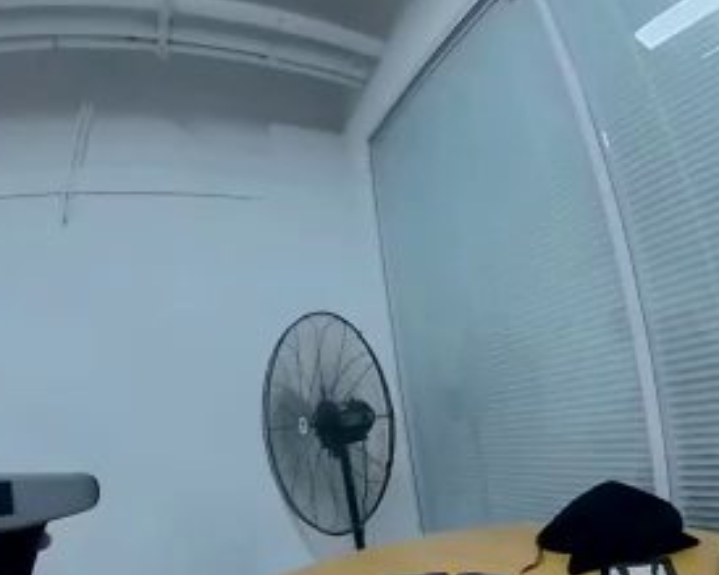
Operator: how far pixel (473, 111) from pixel (174, 192)
(Unit: cm) No need to be exact. Just the number.
Robot: 134
Operator: Looking at this photo, is pixel (174, 192) or pixel (337, 122) farther from where the picture was taken?
Robot: pixel (337, 122)
Operator: depth from camera for pixel (473, 111)
(Unit: cm) No need to be exact. Just the number.
Robot: 129
Operator: From pixel (394, 69), how far is pixel (358, 494)? (Unit: cm) No need to be exact. Just the number.
Robot: 182
Operator: What is the depth value of pixel (497, 521)? (Unit: cm) No need to be exact. Just the number.
Robot: 105
Operator: Depth estimate for pixel (494, 295), please. (Unit: cm) No need to be exact. Just the number.
Robot: 114
Operator: If I'm looking through this camera, how far away is pixel (358, 494)? (Unit: cm) No need to be exact. Just the number.
Robot: 130
